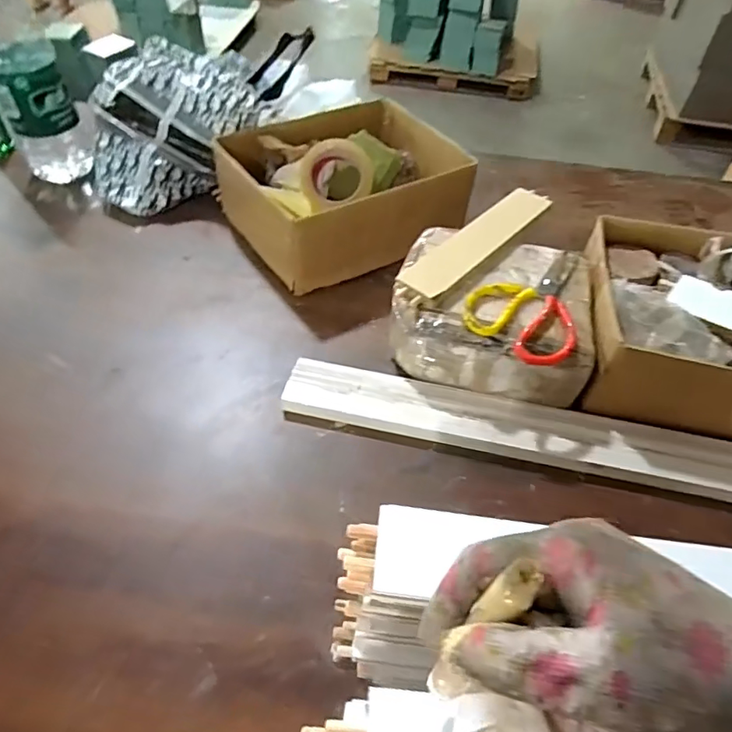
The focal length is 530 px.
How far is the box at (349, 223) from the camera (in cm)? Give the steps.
Edges: (231, 226), (468, 152)
Real span ~ 38.5 cm
Span in pixels = sqrt((468 - 231)**2 + (226 - 152)**2) = 248 px
Distance from the camera = focal length * real span / span in pixels = 530 * 38.5 / 248 = 82.3 cm
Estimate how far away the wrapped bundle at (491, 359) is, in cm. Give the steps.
Edges: (390, 299), (593, 337)
Real span ~ 26.2 cm
Span in pixels = sqrt((593 - 390)**2 + (337 - 299)**2) = 207 px
Distance from the camera = focal length * real span / span in pixels = 530 * 26.2 / 207 = 67.1 cm
